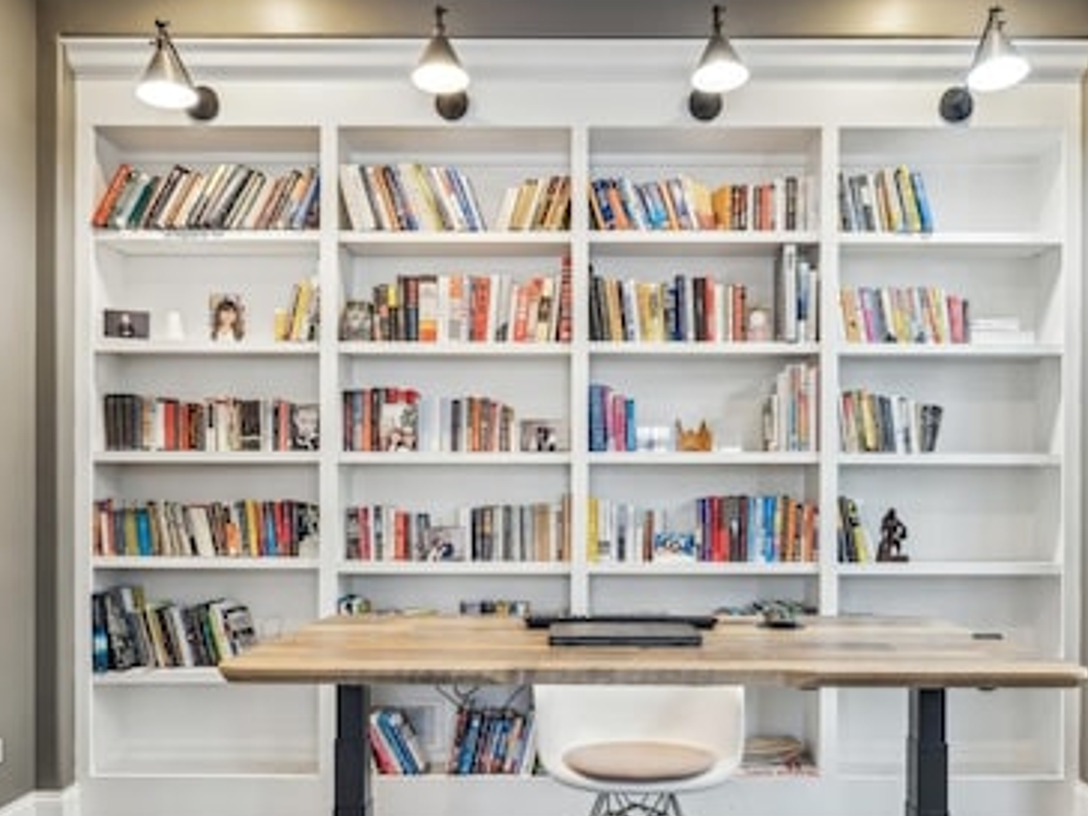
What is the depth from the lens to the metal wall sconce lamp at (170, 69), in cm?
282.2
